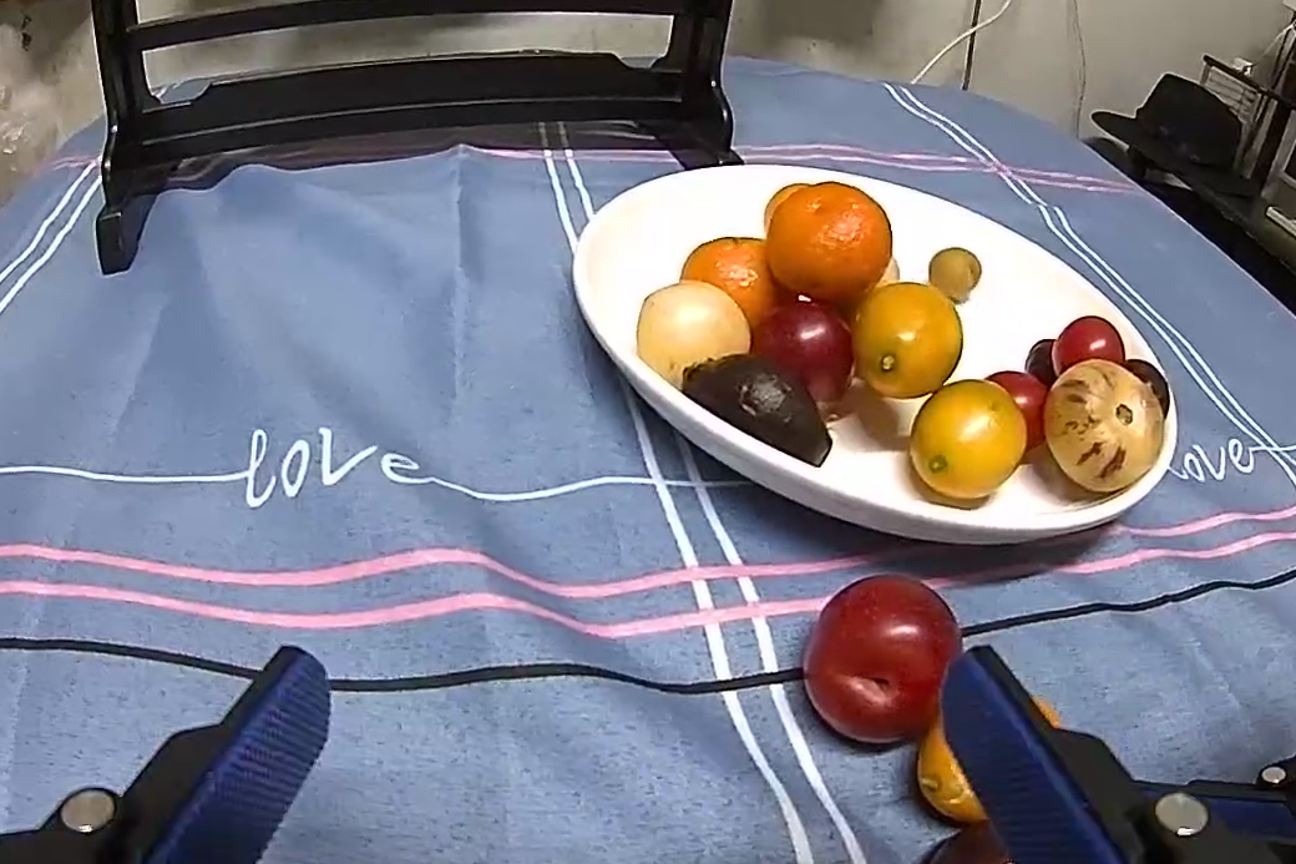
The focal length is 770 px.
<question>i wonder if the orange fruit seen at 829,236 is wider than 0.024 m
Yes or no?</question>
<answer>yes</answer>
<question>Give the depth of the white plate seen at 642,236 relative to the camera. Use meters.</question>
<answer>Roughly 0.327 m from the viewpoint.</answer>
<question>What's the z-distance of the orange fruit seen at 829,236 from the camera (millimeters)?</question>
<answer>244 mm.</answer>
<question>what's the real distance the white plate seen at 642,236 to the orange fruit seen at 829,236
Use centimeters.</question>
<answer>~10.5 cm</answer>
